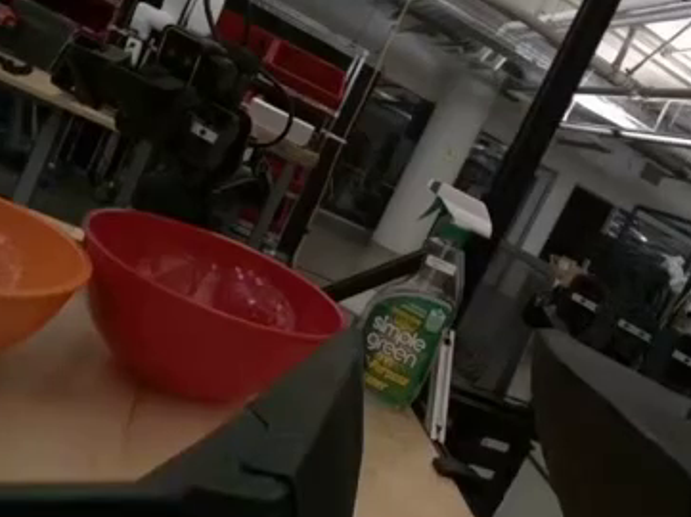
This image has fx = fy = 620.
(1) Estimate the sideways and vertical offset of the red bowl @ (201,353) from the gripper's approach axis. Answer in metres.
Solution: Move the gripper 0.174m to the left and 0.194m down.
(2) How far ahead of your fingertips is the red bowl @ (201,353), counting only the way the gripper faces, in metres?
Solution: That'd be 0.350m.
